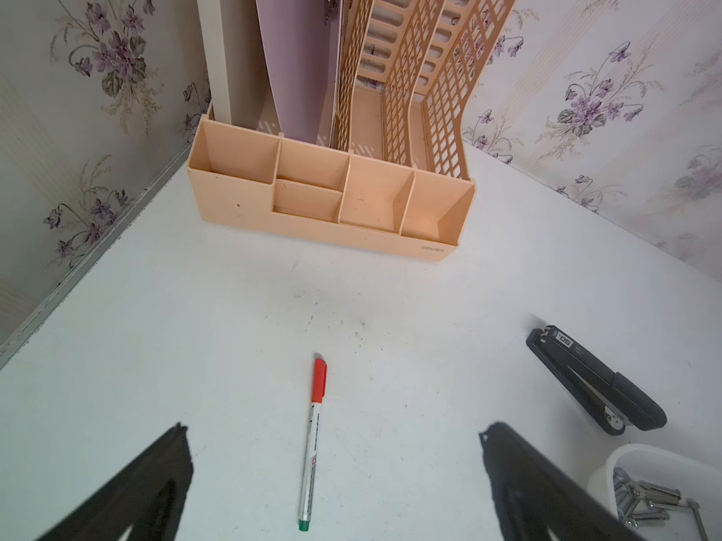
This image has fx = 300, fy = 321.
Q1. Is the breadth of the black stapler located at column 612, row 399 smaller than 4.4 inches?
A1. yep

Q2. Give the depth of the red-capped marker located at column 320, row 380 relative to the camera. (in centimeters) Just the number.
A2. 32.7

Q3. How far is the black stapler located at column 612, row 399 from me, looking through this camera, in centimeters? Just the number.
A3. 37.3

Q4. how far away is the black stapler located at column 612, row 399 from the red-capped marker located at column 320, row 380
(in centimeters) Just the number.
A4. 36.2

